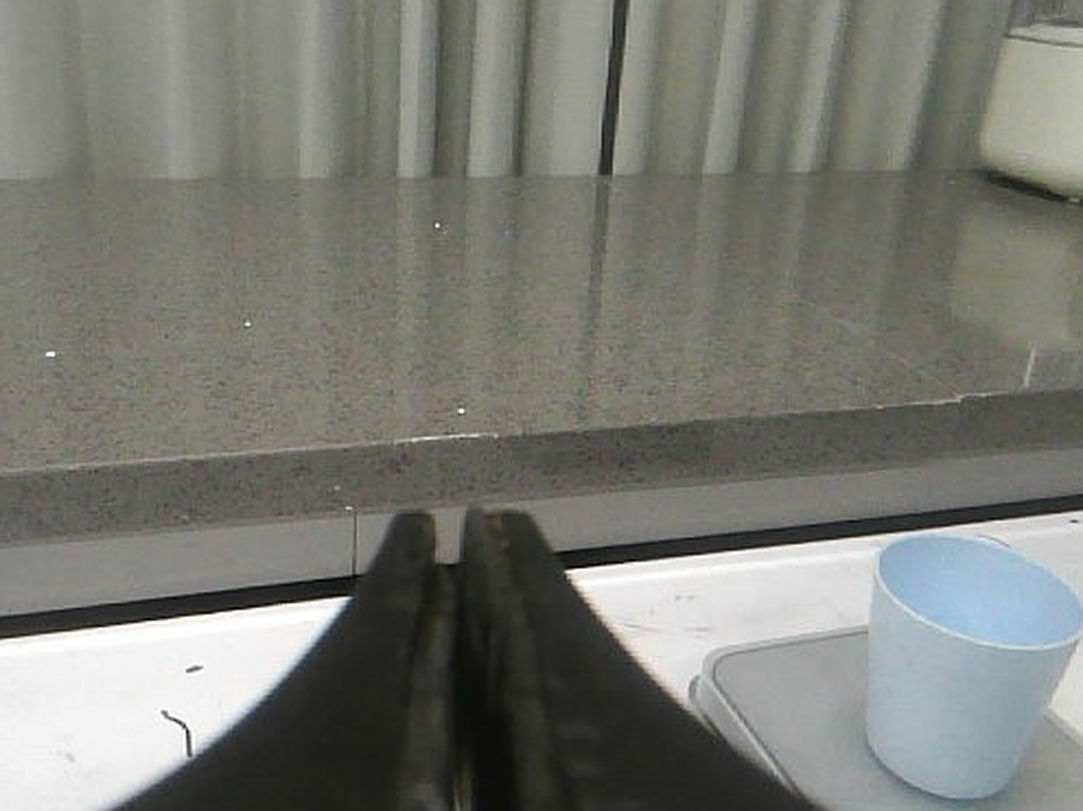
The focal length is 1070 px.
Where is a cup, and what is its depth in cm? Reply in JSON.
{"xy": [998, 606], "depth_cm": 43.7}
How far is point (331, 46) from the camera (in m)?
1.109
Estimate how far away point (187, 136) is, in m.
1.103
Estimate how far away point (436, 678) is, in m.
0.090
